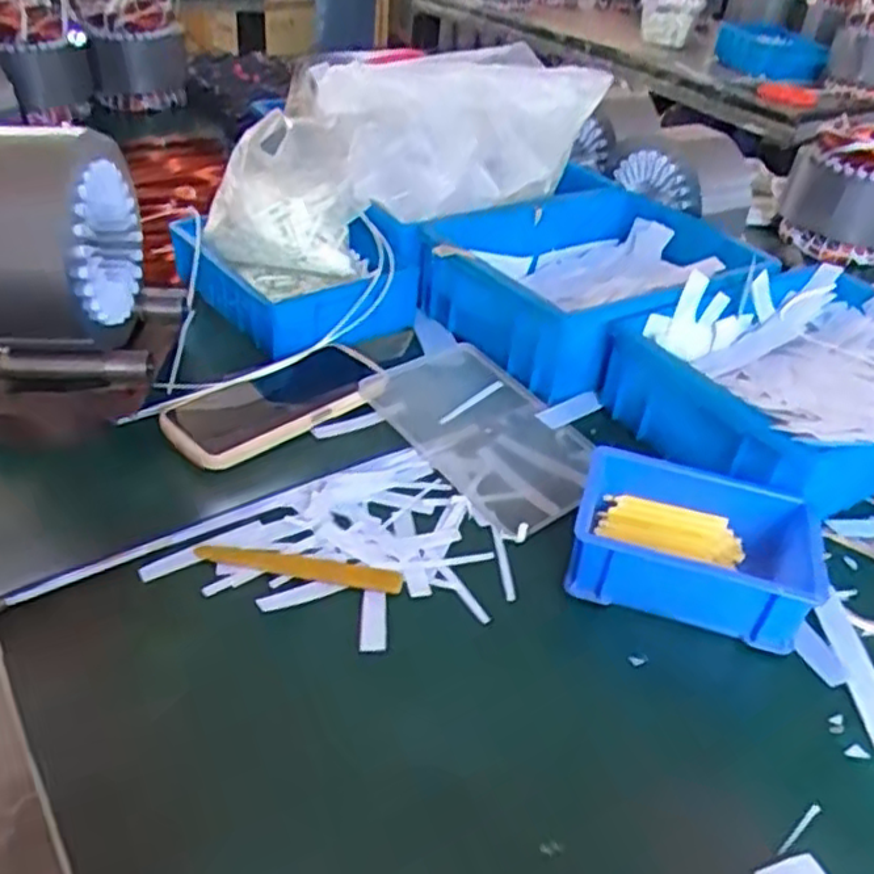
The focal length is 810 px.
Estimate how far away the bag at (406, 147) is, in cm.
75.0
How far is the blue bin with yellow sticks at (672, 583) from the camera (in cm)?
51.5
